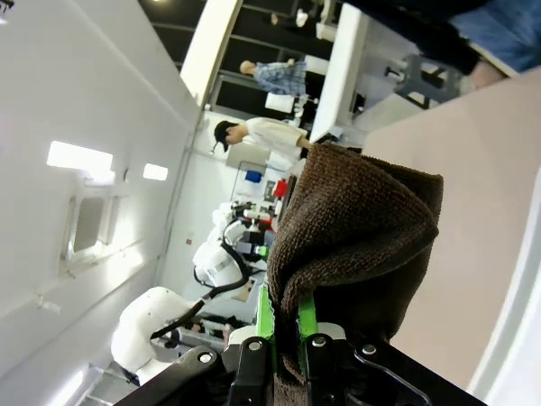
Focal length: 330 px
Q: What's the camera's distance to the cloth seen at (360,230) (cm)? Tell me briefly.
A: From the viewpoint of this photo, the cloth seen at (360,230) is 12.9cm away.
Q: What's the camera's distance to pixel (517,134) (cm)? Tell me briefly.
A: From the viewpoint of this photo, pixel (517,134) is 34.3cm away.
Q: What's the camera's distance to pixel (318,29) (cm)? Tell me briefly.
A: From the viewpoint of this photo, pixel (318,29) is 417.8cm away.
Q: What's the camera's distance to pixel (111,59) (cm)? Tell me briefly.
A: From the viewpoint of this photo, pixel (111,59) is 233.7cm away.
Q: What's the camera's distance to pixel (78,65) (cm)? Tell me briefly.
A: From the viewpoint of this photo, pixel (78,65) is 193.9cm away.
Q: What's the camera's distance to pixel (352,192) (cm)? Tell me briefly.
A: From the viewpoint of this photo, pixel (352,192) is 12.7cm away.
